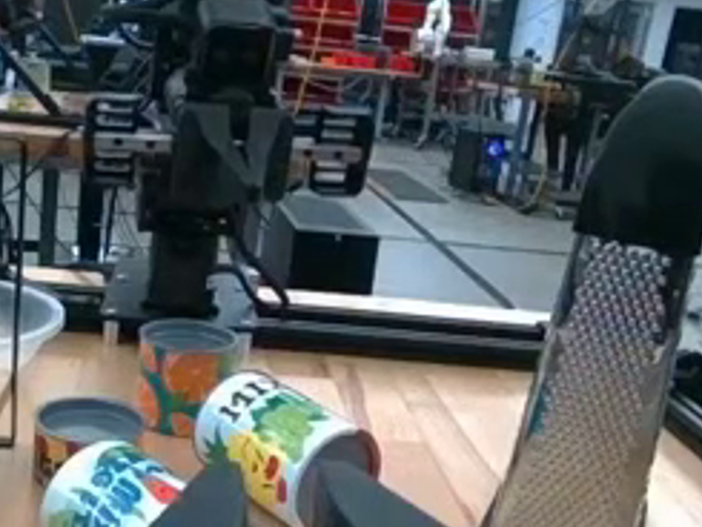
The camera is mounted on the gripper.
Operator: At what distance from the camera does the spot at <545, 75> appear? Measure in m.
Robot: 4.870 meters, roughly.
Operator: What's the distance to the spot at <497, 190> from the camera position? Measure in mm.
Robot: It's roughly 5013 millimeters from the lens.
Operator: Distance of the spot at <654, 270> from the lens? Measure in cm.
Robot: Somewhere near 51.0 centimeters.
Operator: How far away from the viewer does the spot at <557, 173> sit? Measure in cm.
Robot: It's about 491.5 centimeters away.
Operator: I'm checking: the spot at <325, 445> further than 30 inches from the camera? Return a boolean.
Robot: False
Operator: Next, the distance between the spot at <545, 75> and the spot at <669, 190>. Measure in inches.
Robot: Around 177.8 inches.
